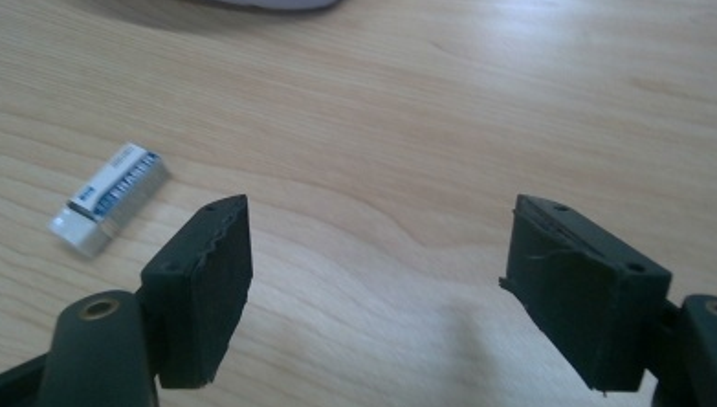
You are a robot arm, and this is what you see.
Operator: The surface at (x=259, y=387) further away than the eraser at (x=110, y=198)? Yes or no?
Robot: No
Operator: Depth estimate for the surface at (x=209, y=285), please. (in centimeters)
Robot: 7.5
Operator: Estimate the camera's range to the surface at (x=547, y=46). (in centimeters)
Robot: 19.6
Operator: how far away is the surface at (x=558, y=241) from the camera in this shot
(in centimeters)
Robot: 7.7
